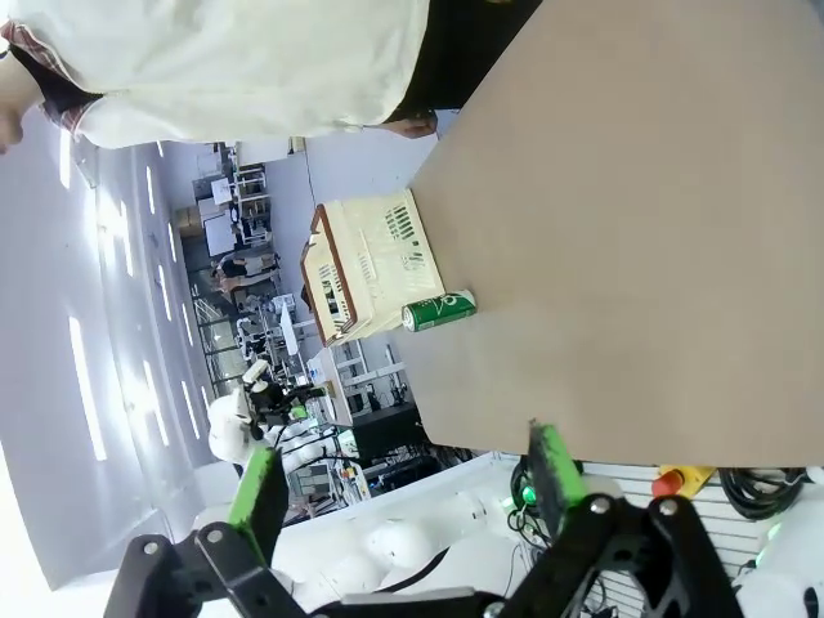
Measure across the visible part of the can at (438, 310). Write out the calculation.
True size ≈ 13.4 cm
Endpoints: (403, 320), (474, 300)
Apparent size = sqrt((474 - 403)^2 + (320 - 300)^2) = 74 px
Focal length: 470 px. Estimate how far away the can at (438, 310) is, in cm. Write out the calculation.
Depth = focal length * true size / apparent size = 470 * 13.4 / 74 = 85.1 cm
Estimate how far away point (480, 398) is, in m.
0.936
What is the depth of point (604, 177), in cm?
50.4
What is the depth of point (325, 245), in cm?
111.8
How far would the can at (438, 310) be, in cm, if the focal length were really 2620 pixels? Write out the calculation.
Depth = focal length * true size / apparent size = 2620 * 13.4 / 74 = 474.4 cm
